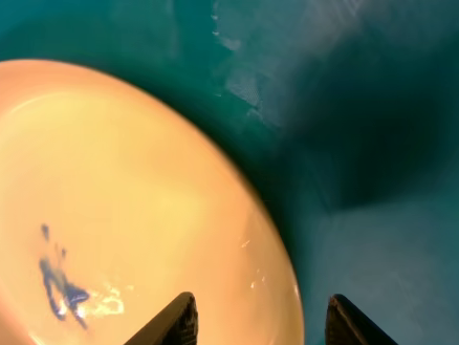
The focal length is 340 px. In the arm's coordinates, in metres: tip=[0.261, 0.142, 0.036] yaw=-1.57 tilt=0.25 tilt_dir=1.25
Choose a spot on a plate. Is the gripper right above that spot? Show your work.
Plate: pixel (85, 210)
Going straight down, the gripper lands at: (284, 243)
Error right in the picture ≈ -0.091 m
Error up in the picture ≈ 0.003 m
Picture right, in the arm's axes = (cos(yaw), sin(yaw)) = (cos(-1.57), sin(-1.57)) = (0.001, -1.000)
Picture up, in the arm's axes = (-sin(yaw), cos(yaw)) = (1.000, 0.001)
Move = error right × picture right + error up × picture up = -0.091 × (0.001, -1.000) + 0.003 × (1.000, 0.001) = (0.003, 0.091) m
Goal = tip + move = (0.261, 0.142) + (0.003, 0.091) = (0.264, 0.233) m
Distance to move = √(0.003² + 0.091²) = 0.091 m
Lined up (within 0.02 m)? 0.091 ≥ 0.02, so no
